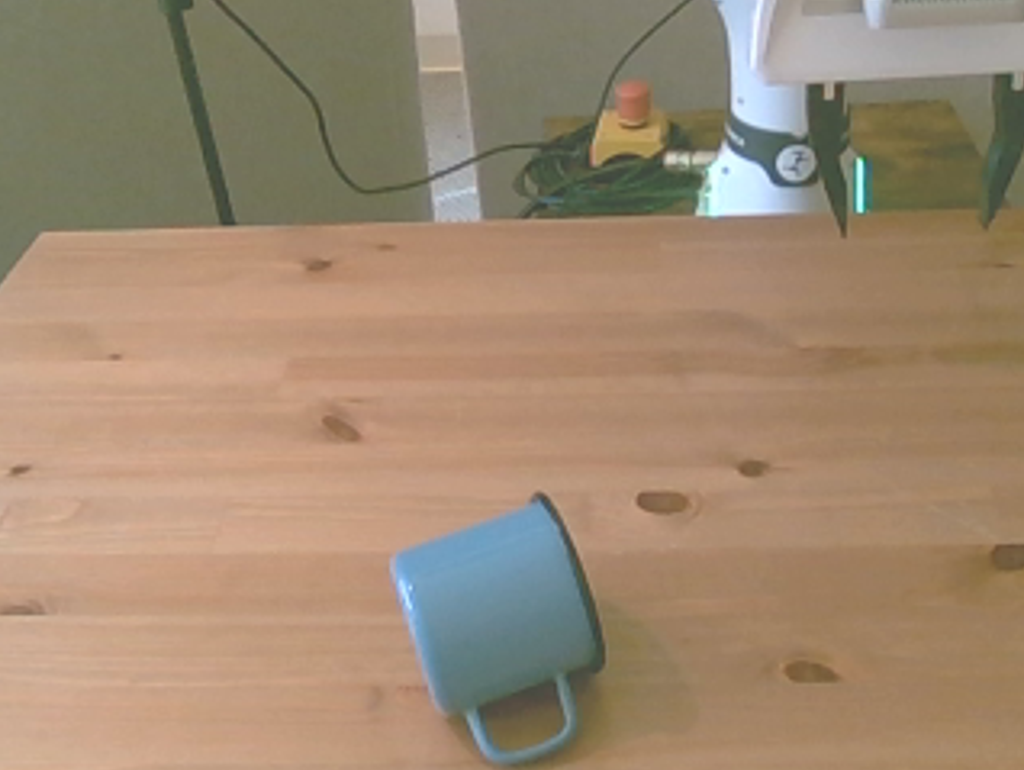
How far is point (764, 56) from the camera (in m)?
0.71
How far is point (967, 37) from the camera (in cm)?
70.4
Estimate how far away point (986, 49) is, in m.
0.71
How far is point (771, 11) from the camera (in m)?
0.69
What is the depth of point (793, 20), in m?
0.70
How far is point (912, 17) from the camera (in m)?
0.70
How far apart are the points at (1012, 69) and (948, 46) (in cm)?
4.0
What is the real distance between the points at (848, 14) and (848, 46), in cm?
1.8
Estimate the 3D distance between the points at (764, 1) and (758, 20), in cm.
1.2
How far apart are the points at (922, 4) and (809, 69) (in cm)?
7.0
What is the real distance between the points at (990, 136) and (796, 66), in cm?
12.5
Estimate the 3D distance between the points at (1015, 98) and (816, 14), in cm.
12.9
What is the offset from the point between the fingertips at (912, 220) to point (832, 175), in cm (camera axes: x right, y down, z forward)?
-5.3, -2.5, -2.4
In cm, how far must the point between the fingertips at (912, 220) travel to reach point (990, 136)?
6.8
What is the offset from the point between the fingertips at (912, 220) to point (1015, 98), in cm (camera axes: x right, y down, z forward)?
4.8, -6.7, -4.6
